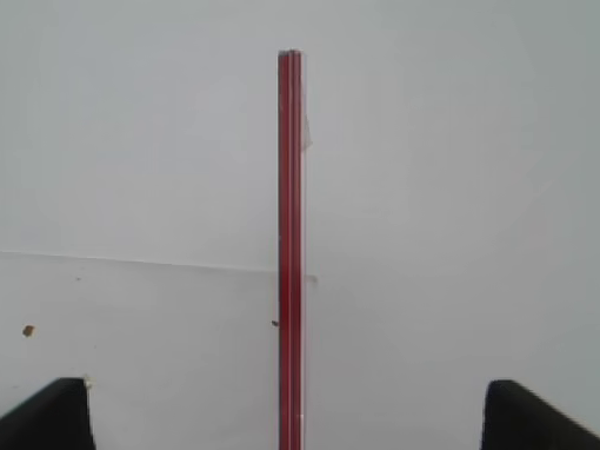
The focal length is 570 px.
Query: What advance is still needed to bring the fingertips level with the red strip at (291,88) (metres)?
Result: That'd be 0.173 meters.
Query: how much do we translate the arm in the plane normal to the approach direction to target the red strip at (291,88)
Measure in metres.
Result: It needs 0.003 meters right and 0.052 meters up.
